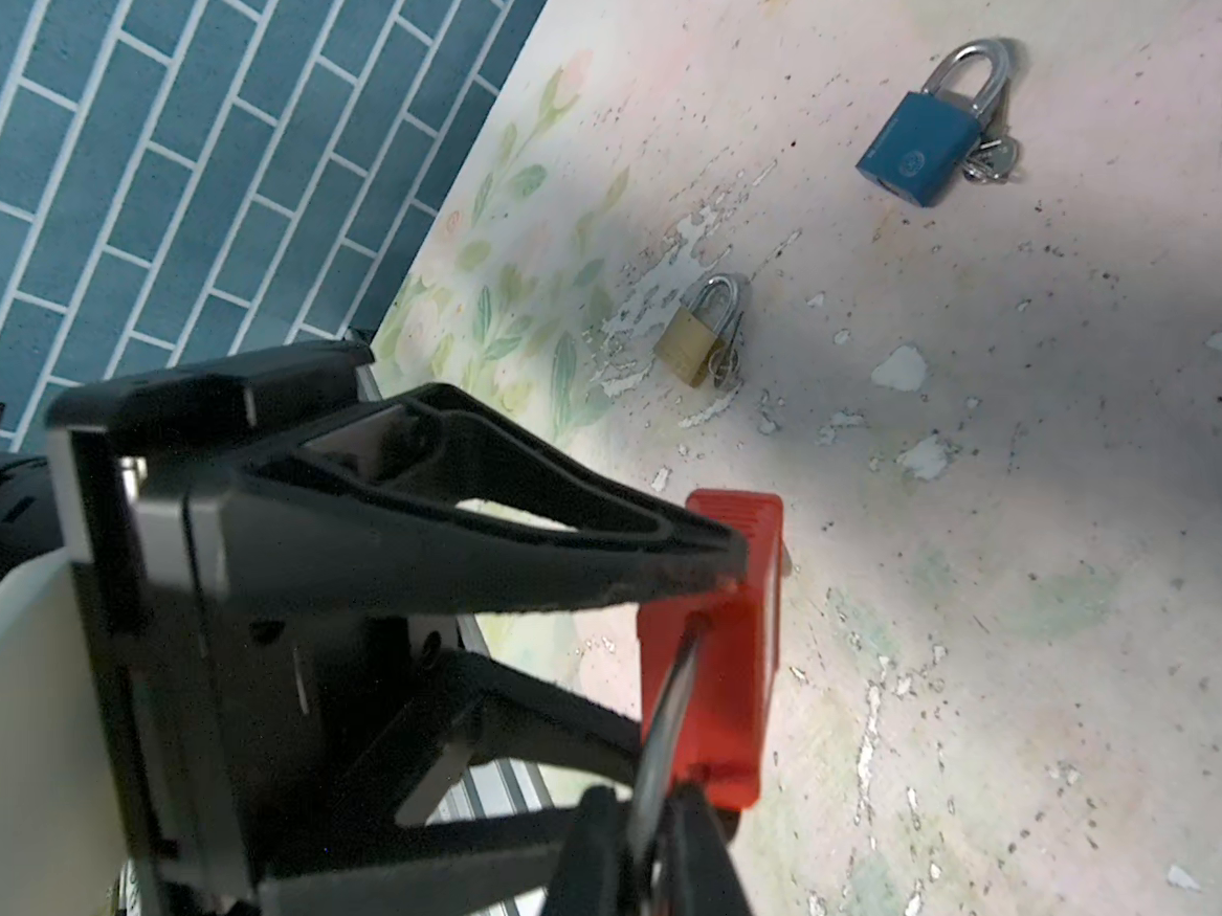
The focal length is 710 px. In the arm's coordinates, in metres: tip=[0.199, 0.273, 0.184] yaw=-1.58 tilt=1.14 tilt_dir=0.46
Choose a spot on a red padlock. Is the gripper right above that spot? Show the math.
Red padlock: at (717, 756)
Going straight down, the gripper lands at: (1042, 811)
Error right in the picture ~ -0.005 m
Error up in the picture ~ 0.009 m
Picture right, in the arm's axes = (cos(yaw), sin(yaw)) = (cos(-1.58), sin(-1.58)) = (-0.009, -1.000)
Picture up, in the arm's axes = (-sin(yaw), cos(yaw)) = (1.000, -0.009)
Move = error right * picture right + error up * picture up = -0.005 * (-0.009, -1.000) + 0.009 * (1.000, -0.009) = (0.009, 0.005) m
Target = tip + move = (0.199, 0.273) + (0.009, 0.005) = (0.208, 0.278) m
Distance to move = sqrt(0.009**2 + 0.005**2) = 0.010 m
Lined up (within 0.02 m)? 0.010 < 0.02, so yes
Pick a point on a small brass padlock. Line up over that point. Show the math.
Small brass padlock: at (696, 345)
Going straight down, the gripper lands at: (1042, 811)
Error right in the picture ~ -0.105 m
Error up in the picture ~ 0.189 m
Picture right, in the arm's axes = (cos(yaw), sin(yaw)) = (cos(-1.58), sin(-1.58)) = (-0.009, -1.000)
Picture up, in the arm's axes = (-sin(yaw), cos(yaw)) = (1.000, -0.009)
Move = error right * picture right + error up * picture up = -0.105 * (-0.009, -1.000) + 0.189 * (1.000, -0.009) = (0.190, 0.103) m
Target = tip + move = (0.199, 0.273) + (0.190, 0.103) = (0.389, 0.376) m
Distance to move = sqrt(0.190**2 + 0.103**2) = 0.216 m
Lined up before moving (within 0.02 m)? 0.216 >= 0.02, so no
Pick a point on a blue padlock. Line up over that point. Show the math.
Blue padlock: at (934, 144)
Going straight down, the gripper lands at: (1042, 811)
Error right in the picture ~ 0.022 m (as if seen from straight overhead; perspective puts the point's pixel left of the landing spot)
Error up in the picture ~ 0.217 m
Picture right, in the arm's axes = (cos(yaw), sin(yaw)) = (cos(-1.58), sin(-1.58)) = (-0.009, -1.000)
Picture up, in the arm's axes = (-sin(yaw), cos(yaw)) = (1.000, -0.009)
Move = error right * picture right + error up * picture up = 0.022 * (-0.009, -1.000) + 0.217 * (1.000, -0.009) = (0.217, -0.024) m
Target = tip + move = (0.199, 0.273) + (0.217, -0.024) = (0.416, 0.249) m
Distance to move = sqrt(0.217**2 + (-0.024)**2) = 0.218 m
Lined up before moving (within 0.02 m)? 0.218 >= 0.02, so no
